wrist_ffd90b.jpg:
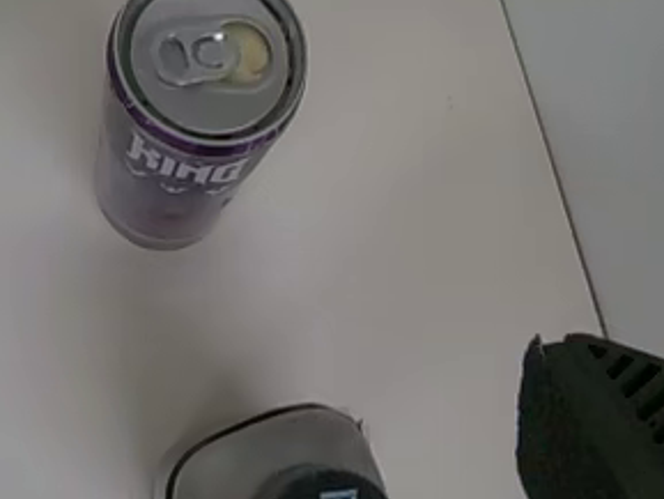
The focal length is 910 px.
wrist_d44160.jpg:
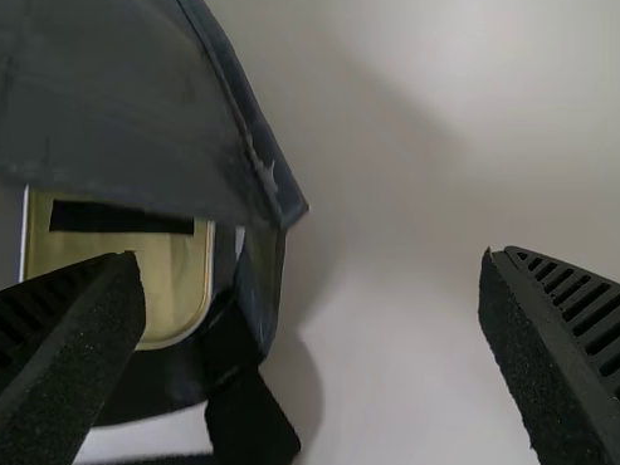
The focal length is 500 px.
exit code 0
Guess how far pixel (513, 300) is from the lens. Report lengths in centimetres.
Its depth is about 9.3 cm.
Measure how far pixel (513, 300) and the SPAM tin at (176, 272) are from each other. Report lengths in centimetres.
About 11.4 cm, straight-line.
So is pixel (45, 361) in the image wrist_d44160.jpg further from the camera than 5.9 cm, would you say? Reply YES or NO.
YES.
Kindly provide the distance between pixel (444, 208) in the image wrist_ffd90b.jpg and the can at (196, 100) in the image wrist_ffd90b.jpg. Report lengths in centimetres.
Roughly 20.2 cm in a straight line.
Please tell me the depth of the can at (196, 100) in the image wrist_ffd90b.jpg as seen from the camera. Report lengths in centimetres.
25.1 cm, roughly.
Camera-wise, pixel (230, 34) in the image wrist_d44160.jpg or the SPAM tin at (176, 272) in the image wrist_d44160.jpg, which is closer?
The SPAM tin at (176, 272) in the image wrist_d44160.jpg, it seems.
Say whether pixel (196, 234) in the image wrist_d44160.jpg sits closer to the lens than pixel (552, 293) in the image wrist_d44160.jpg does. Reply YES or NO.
NO.
